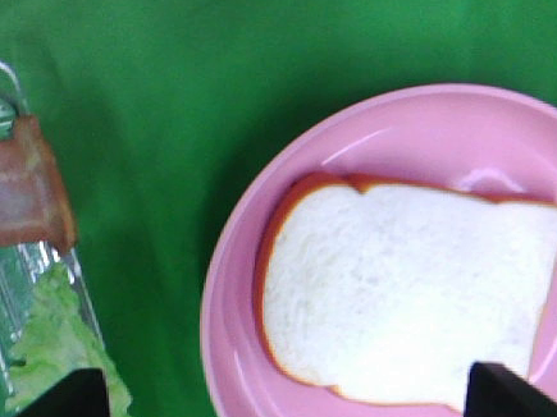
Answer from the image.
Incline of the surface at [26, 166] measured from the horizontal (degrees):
20
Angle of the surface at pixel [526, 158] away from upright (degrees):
65
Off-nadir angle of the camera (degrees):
11
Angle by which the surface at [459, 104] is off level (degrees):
60
